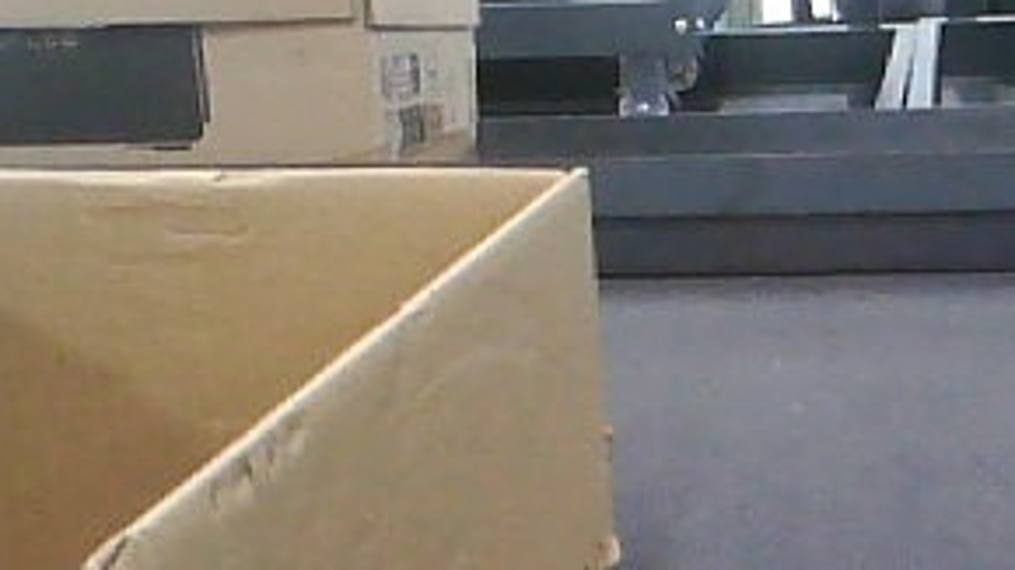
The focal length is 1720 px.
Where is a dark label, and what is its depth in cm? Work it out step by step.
Pixel: (19, 89)
Endpoints: (19, 28), (22, 146)
Span in pixels = sqrt((22 - 19)**2 + (146 - 28)**2) = 118 px
Real span ~ 7.9 cm
Depth = focal length * real span / span in pixels = 1720 * 7.9 / 118 = 115.2 cm
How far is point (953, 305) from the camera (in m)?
1.00
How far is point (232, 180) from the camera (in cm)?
61.3
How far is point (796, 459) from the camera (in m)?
0.83
